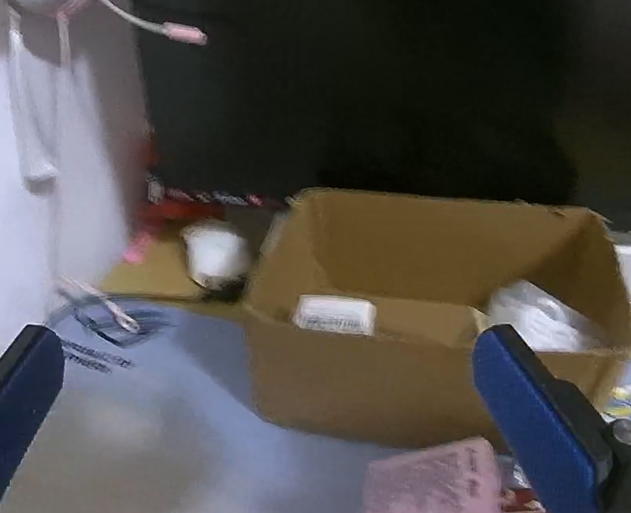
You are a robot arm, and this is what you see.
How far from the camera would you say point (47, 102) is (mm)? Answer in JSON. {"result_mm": 405}
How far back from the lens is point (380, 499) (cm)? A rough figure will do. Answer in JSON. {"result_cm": 23}
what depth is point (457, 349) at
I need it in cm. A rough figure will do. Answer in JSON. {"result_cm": 24}
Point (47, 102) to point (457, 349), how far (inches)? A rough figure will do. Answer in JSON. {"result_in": 17}
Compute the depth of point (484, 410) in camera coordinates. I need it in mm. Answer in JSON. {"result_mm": 262}
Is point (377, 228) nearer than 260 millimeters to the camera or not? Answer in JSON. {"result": false}
